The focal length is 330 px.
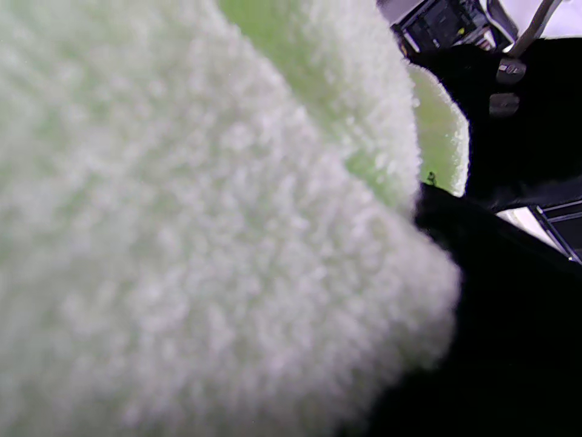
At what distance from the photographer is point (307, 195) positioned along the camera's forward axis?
0.179ft

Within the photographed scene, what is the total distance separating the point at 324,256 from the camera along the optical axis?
0.180 ft

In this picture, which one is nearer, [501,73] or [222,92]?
[222,92]

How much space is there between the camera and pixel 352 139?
0.208 feet

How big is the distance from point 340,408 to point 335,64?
0.192ft

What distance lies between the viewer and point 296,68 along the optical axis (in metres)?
0.061

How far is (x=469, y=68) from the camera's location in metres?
0.173

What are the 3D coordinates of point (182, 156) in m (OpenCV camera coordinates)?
(-0.017, -0.009, 0.049)

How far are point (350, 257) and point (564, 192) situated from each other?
0.528 ft

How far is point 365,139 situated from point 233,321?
0.041 metres

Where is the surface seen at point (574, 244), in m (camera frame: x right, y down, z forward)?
(2.993, 0.281, 3.860)

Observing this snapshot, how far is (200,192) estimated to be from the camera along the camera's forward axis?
0.050 meters

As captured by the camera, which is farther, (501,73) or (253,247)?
(501,73)

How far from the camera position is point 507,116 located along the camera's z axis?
169 mm

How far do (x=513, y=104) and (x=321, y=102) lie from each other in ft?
0.484

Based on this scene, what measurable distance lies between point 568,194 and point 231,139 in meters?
0.179

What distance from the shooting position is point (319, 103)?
0.203 ft

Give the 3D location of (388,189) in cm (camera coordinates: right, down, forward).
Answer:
(1.8, -0.6, 6.6)

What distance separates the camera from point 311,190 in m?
0.055

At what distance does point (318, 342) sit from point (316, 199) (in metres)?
0.023

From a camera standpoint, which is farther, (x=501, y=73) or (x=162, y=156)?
(x=501, y=73)
